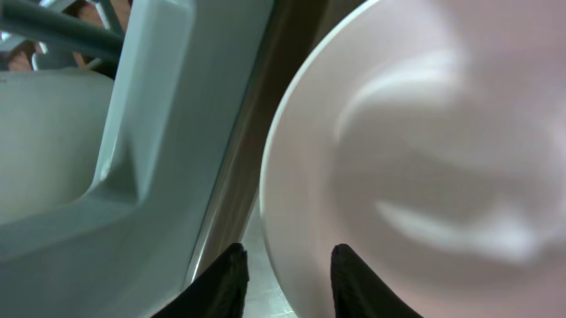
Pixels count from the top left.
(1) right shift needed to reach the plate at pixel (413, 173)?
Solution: yes
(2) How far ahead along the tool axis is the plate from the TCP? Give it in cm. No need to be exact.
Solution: 3 cm
